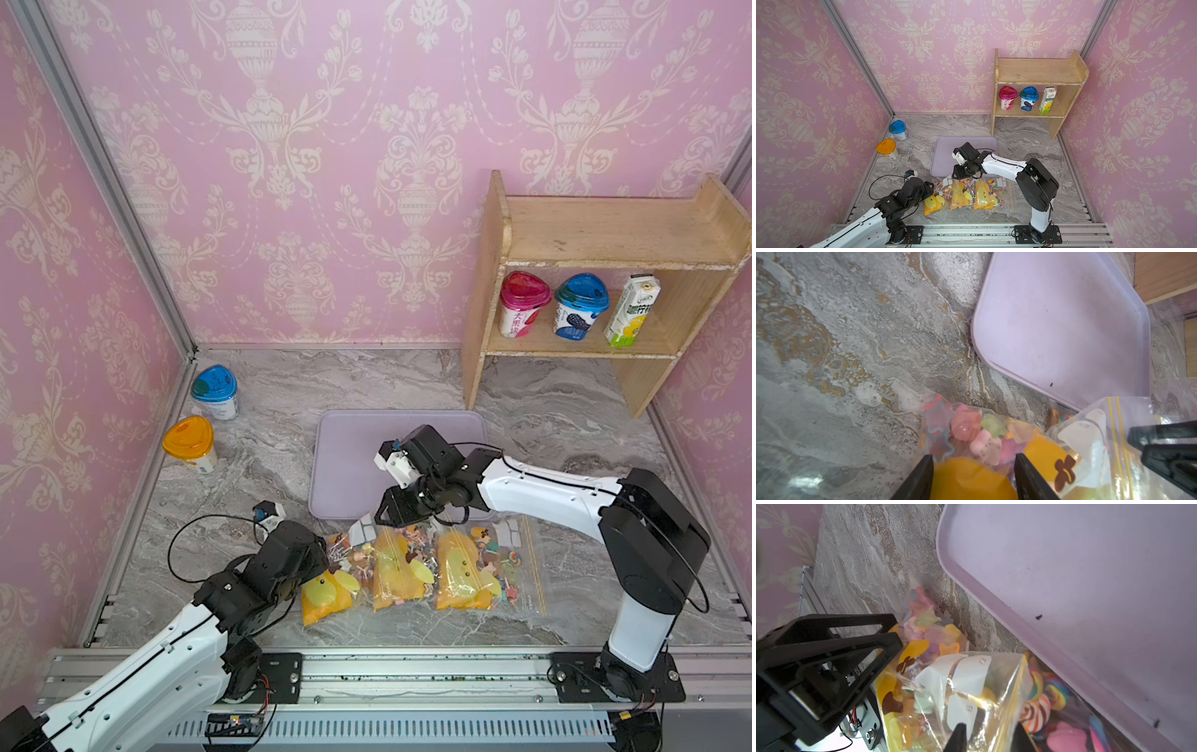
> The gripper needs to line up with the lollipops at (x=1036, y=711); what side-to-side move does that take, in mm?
33 mm to the right.
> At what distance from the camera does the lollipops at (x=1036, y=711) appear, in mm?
Approx. 129 mm.
